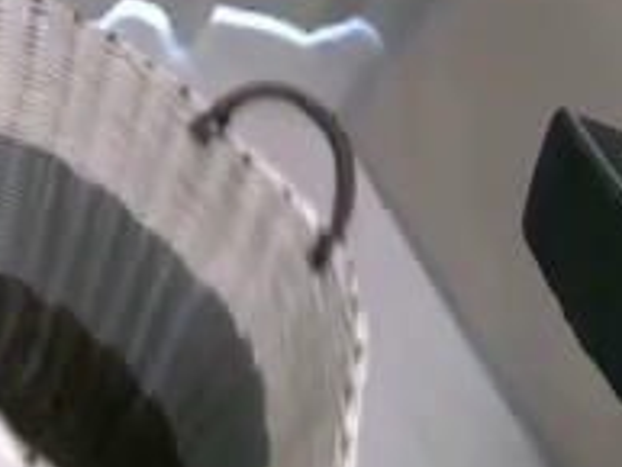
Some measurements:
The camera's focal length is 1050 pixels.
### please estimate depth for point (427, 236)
Approximately 154 cm

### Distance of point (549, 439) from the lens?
Approximately 138 cm

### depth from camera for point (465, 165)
Approximately 150 cm

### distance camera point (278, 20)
Approximately 171 cm

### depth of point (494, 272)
Approximately 145 cm

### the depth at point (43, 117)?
Approximately 87 cm

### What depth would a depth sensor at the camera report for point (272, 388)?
Approximately 79 cm

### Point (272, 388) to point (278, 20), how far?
Approximately 103 cm

